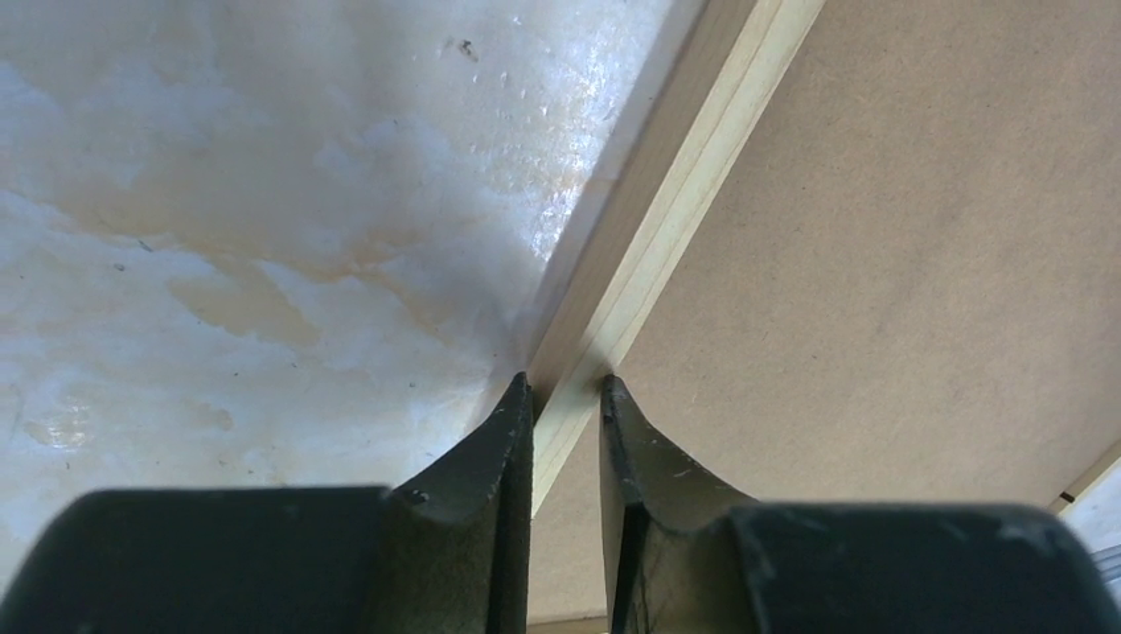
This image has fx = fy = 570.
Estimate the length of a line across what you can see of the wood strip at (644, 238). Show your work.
Real span ≈ 2.1 cm
Edge pixels: (602, 214), (679, 258)
Span in pixels = √((679 − 602)² + (258 − 214)²) = 89 px
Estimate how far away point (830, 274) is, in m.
0.17
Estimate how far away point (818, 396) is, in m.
0.21
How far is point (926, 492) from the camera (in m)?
0.29
